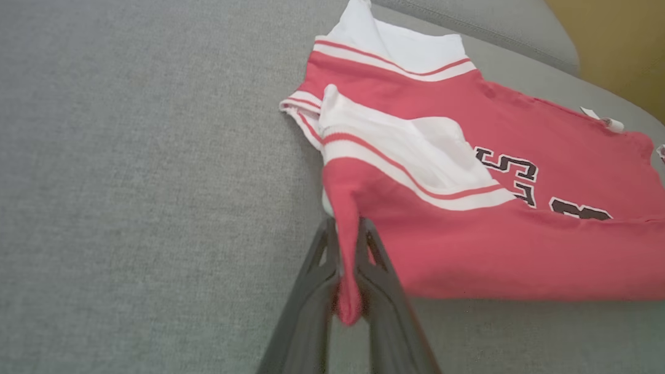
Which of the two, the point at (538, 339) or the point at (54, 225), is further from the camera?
point at (538, 339)

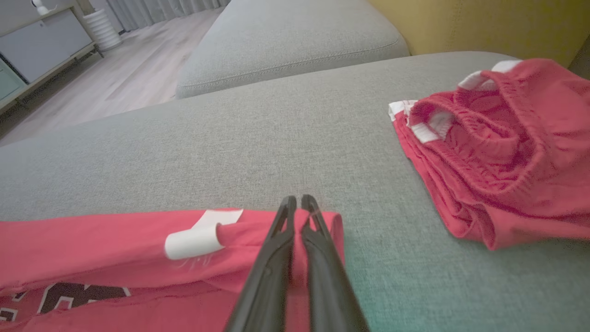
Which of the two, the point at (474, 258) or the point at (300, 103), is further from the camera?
point at (300, 103)

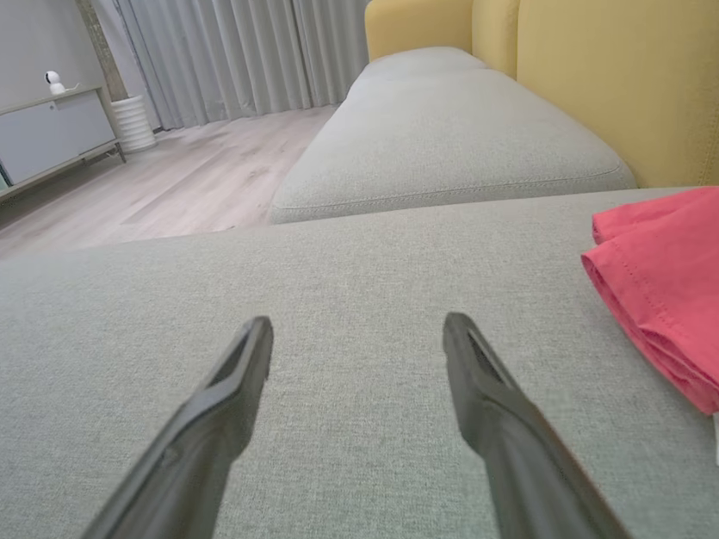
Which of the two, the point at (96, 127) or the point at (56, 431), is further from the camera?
point at (96, 127)

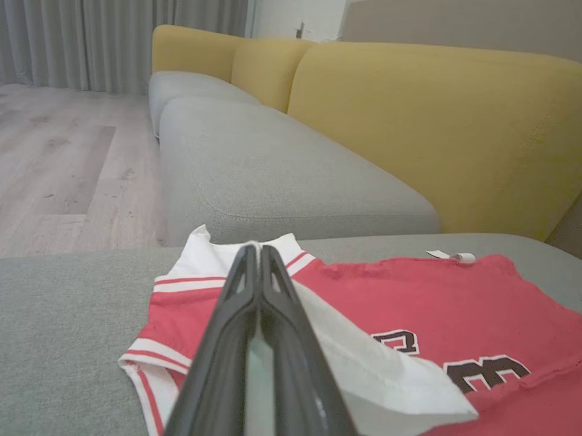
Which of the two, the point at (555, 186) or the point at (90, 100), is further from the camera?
point at (90, 100)

